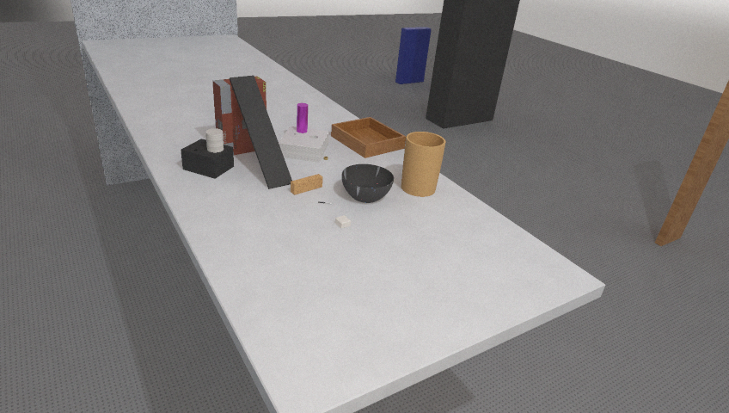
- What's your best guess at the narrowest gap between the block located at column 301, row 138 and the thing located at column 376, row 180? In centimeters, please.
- 12 centimeters
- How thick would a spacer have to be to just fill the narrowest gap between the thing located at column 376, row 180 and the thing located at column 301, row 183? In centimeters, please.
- 4 centimeters
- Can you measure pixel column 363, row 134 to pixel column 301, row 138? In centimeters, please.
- 19 centimeters
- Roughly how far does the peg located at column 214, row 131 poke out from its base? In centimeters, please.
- 4 centimeters
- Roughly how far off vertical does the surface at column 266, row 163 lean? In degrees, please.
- 48 degrees
